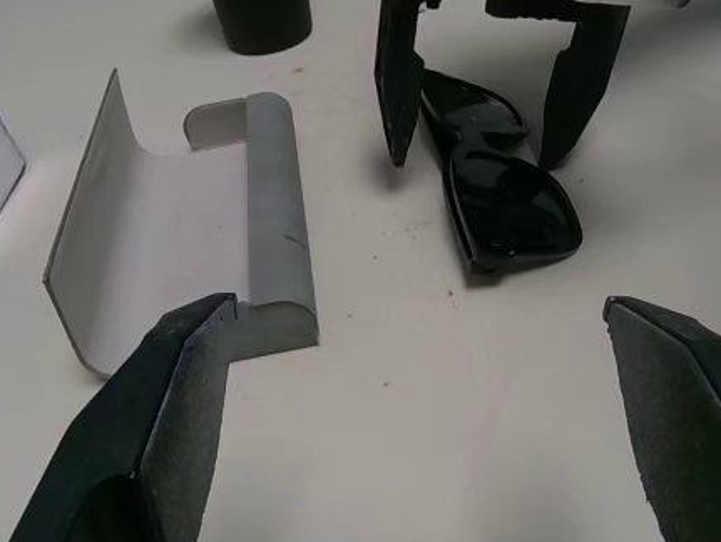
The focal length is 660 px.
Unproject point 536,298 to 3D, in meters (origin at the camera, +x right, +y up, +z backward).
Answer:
(0.063, -0.010, -0.237)

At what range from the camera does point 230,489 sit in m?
0.20

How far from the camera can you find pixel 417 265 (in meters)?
0.26

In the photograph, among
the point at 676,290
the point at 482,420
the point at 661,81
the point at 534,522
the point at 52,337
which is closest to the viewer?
the point at 534,522

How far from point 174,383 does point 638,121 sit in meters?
0.28

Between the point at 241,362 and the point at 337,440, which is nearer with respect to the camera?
the point at 337,440

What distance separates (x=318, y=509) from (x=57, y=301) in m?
0.11

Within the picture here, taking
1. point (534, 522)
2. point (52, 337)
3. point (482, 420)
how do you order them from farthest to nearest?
1. point (52, 337)
2. point (482, 420)
3. point (534, 522)

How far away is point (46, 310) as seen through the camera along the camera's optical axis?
0.27 m

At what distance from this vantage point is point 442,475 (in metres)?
0.19

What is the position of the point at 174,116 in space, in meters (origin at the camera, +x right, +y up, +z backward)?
(-0.108, 0.091, -0.376)

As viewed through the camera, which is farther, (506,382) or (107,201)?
(107,201)

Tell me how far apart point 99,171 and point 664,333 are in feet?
0.77

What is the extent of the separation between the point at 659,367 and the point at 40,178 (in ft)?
1.11

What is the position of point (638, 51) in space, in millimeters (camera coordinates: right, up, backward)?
(152, 121, -352)

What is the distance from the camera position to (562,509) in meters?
0.18

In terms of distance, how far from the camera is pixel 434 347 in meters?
0.23

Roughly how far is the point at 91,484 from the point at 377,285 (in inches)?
7.29

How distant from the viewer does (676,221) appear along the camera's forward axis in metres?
0.25

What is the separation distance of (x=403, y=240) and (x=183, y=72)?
23.0 cm

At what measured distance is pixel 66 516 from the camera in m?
0.07

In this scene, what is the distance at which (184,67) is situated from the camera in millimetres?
423

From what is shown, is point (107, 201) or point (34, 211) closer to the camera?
point (107, 201)
